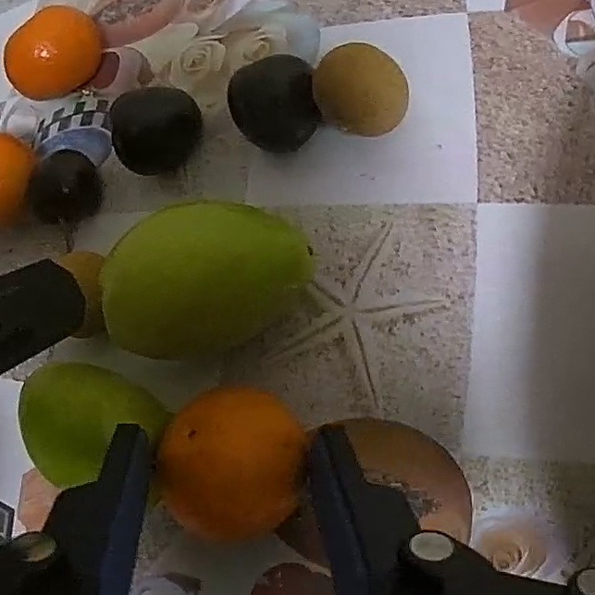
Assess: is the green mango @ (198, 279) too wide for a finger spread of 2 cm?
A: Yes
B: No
A
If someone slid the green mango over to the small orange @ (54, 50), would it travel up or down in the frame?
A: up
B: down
A
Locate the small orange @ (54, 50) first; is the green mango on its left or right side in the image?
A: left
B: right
B
